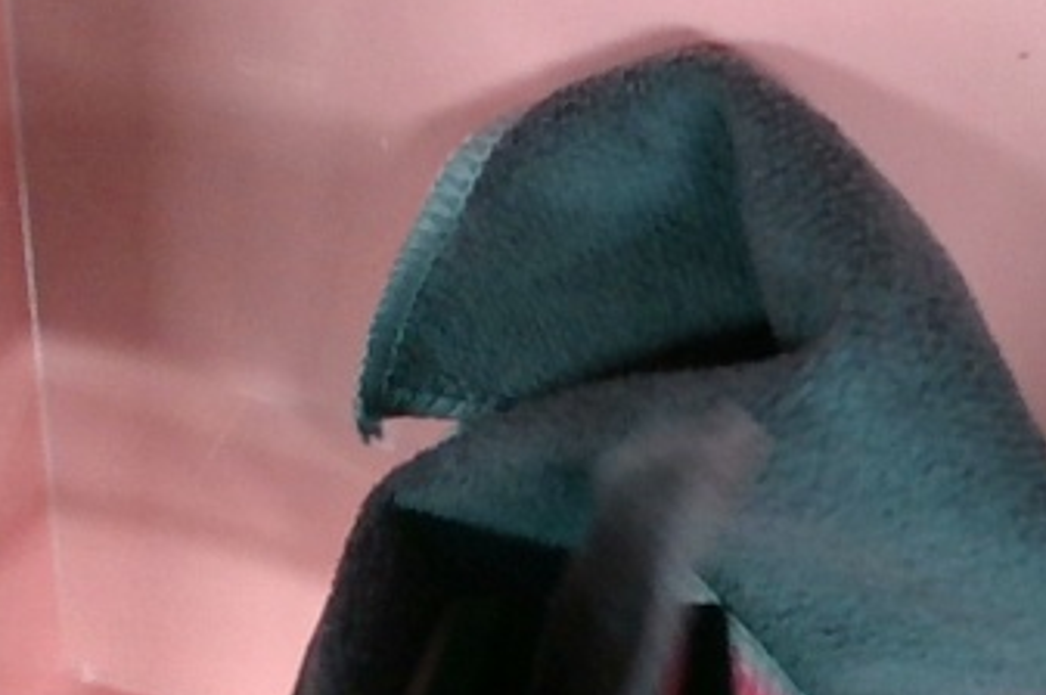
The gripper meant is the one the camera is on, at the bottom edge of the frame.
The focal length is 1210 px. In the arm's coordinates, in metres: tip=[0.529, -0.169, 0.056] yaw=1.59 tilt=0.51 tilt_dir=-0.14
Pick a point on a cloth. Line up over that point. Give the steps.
Cloth: pixel (852, 426)
Where the gripper would land: (636, 397)
Gap right in the image ~ 0.033 m
Gap up in the image ~ 0.033 m (measured in the arm's xy plane; from this camera angle, the point appears below the landing spot)
Image right, in the arm's axes = (cos(yaw), sin(yaw)) = (cos(1.59), sin(1.59)) = (-0.019, 1.000)
Image up, in the arm's axes = (-sin(yaw), cos(yaw)) = (-1.000, -0.019)
Move = gap right * image right + gap up * image up = 0.033 * (-0.019, 1.000) + 0.033 * (-1.000, -0.019) = (-0.034, 0.032) m
Target = tip + move = (0.529, -0.169) + (-0.034, 0.032) = (0.495, -0.137) m
Distance to move = sqrt((-0.034)**2 + 0.032**2) = 0.047 m
Lined up before the move (within 0.02 m)? 0.047 >= 0.02, so no
